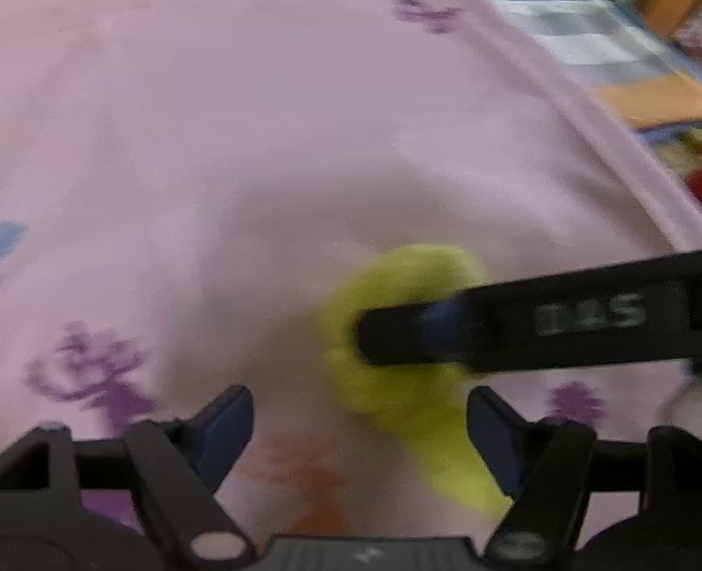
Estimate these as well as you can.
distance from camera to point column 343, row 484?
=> Roughly 17.2 centimetres.
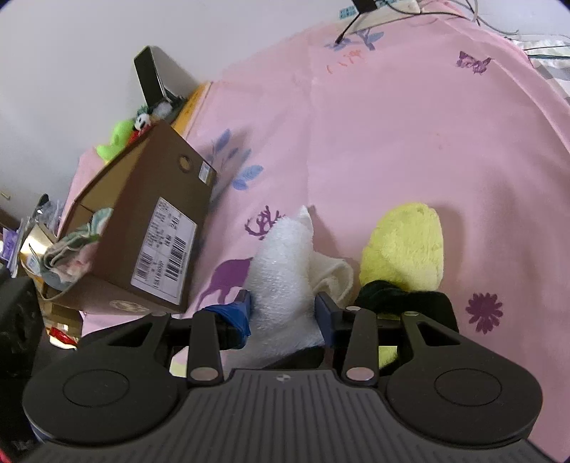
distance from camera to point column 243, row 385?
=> Roughly 5.5 centimetres.
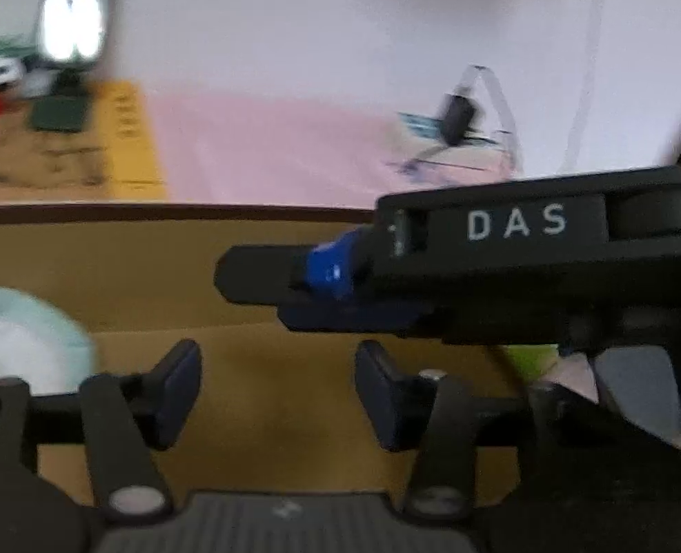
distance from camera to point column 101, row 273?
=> Roughly 28.3 centimetres.
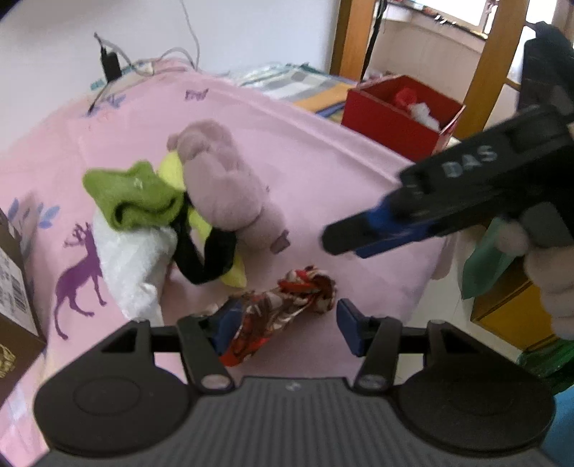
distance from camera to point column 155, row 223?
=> Roughly 17.0 centimetres.
